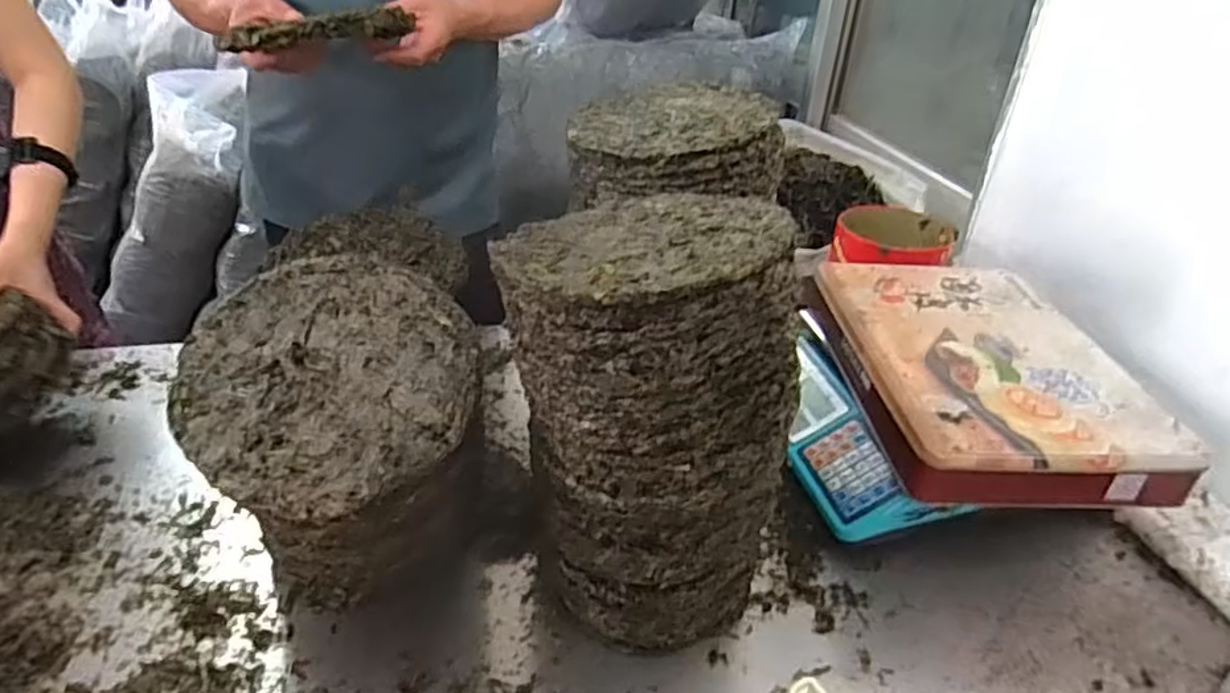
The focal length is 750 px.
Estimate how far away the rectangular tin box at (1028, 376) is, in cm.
83.3
